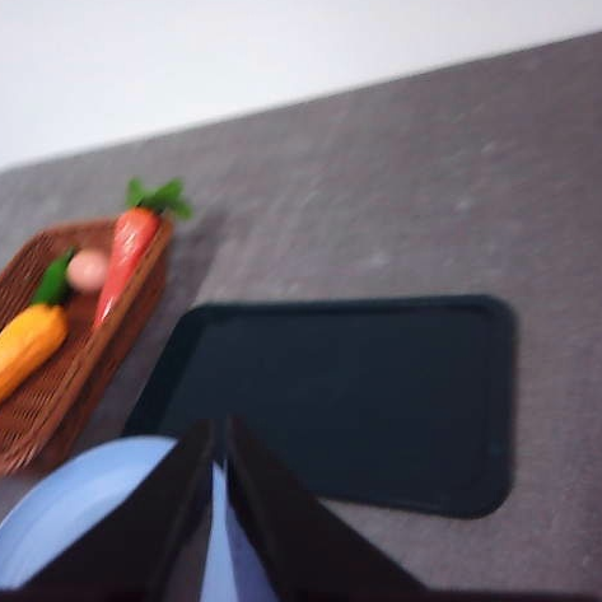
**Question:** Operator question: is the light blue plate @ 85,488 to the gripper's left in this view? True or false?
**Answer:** true

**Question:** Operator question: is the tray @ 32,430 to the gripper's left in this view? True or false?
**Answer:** true

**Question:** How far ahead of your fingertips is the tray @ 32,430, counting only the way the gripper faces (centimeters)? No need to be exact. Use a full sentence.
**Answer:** In the gripper's forward direction, the gap from the tips to the tray @ 32,430 measures 24 centimeters.

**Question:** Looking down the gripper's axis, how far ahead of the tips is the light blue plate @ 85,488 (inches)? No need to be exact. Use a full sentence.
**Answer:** Looking down the gripper's axis, the fingertips are behind the light blue plate @ 85,488 by 9 inches.

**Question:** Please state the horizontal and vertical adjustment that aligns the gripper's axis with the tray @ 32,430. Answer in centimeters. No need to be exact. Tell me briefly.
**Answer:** The gripper should go 13 centimeters left and 16 centimeters down.

